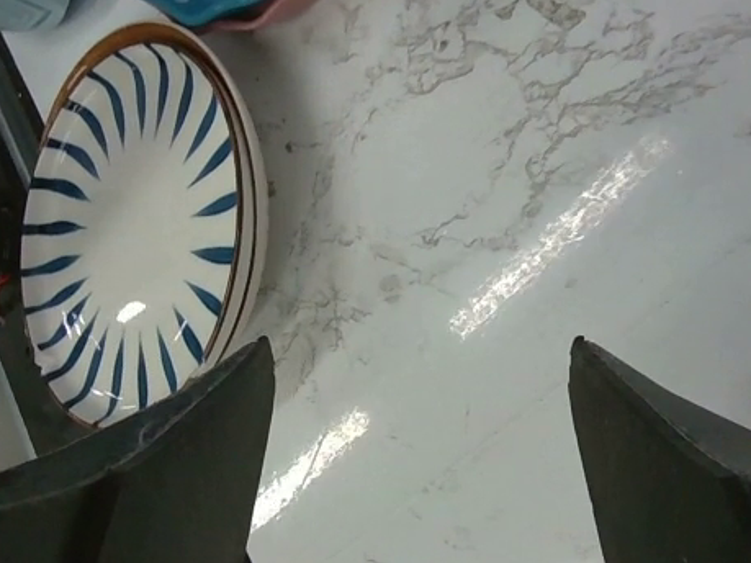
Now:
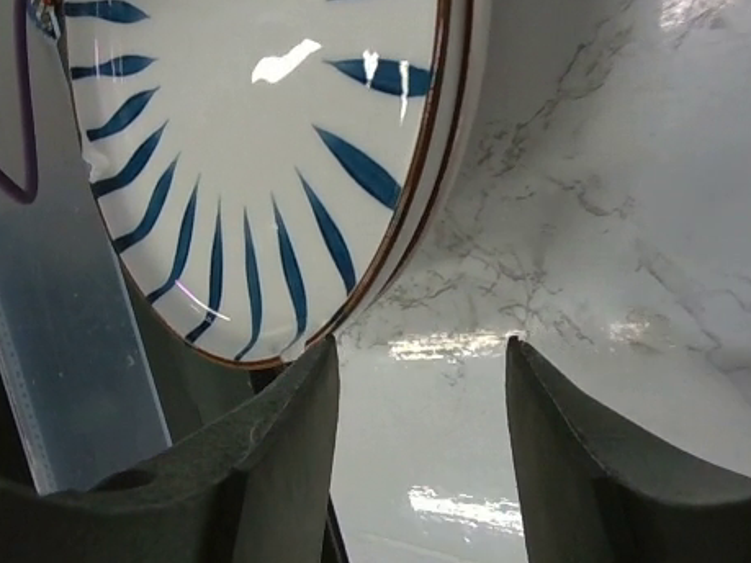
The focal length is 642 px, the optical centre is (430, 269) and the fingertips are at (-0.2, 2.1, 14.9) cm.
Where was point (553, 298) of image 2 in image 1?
[346, 302]
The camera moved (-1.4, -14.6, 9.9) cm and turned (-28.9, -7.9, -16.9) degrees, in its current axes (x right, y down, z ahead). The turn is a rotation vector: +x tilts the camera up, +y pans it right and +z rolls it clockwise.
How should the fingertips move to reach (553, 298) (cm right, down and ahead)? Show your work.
In image 1: (346, 302)
Lens distortion: small
Corrected for the turn = (346, 302) rotated by (28.9, 7.9, 16.9) degrees = (477, -54)
Disparity in y = -54 - 298 = -352 px
Pixels from centre = -54 - 269 = -323 px
Depth = (focal length × move down - pixels from centre × move ahead) / disparity = (642 × (-14.6) - (-323) × 9.9) / (-352) = (-9373.2 - (-3197.7)) / (-352) = -6175.5 / (-352) = 17.5 cm
Right of the camera = (x - centre x) × depth / focal length = (553 - 430) × 17.5 / 642 = 3.4 cm
Down from the camera = (y - centre y) × depth / focal length = (298 - 269) × 17.5 / 642 = 0.8 cm
From the fingertips = (right, down, depth) - fingertips = (3.4, 0.8, 17.5) - (-0.2, 2.1, 14.9) = (3.6, -1.3, 2.6) cm
Between the fingers? no
